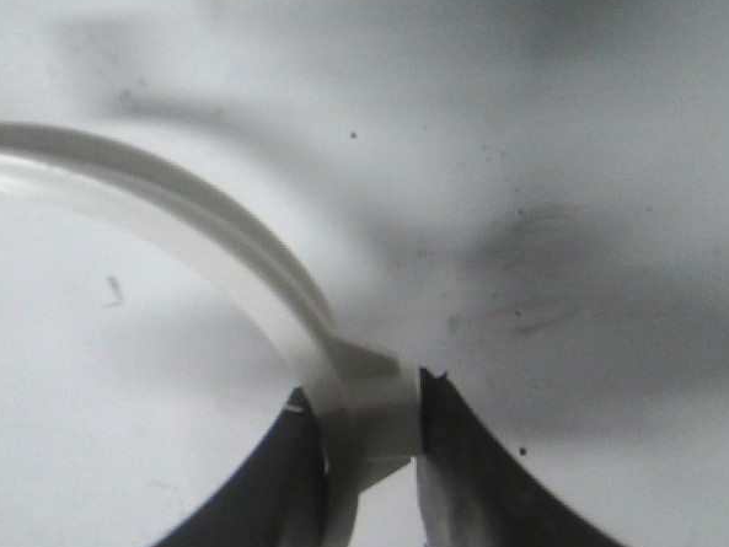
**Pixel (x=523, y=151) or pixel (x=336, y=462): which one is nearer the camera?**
Pixel (x=336, y=462).

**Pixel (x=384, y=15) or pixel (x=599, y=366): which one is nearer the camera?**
Pixel (x=384, y=15).

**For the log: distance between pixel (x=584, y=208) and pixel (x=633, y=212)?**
1.2 centimetres.

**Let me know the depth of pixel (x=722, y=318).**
15.3 centimetres.

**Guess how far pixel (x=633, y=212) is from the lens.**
14.4 centimetres.

